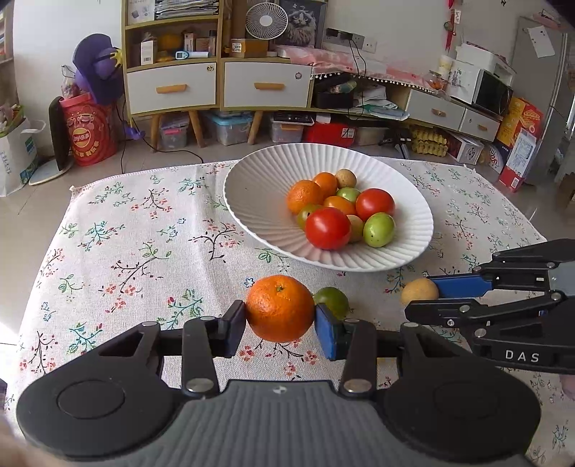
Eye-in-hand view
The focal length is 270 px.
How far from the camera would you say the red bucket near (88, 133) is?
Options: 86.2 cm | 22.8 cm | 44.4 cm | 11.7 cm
86.2 cm
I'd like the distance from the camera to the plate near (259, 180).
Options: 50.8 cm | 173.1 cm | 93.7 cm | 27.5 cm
27.5 cm
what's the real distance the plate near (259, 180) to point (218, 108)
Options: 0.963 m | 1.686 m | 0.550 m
0.963 m
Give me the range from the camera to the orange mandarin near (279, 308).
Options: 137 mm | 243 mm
137 mm
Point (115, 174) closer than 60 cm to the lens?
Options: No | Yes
No
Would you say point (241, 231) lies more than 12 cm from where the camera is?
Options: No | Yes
Yes
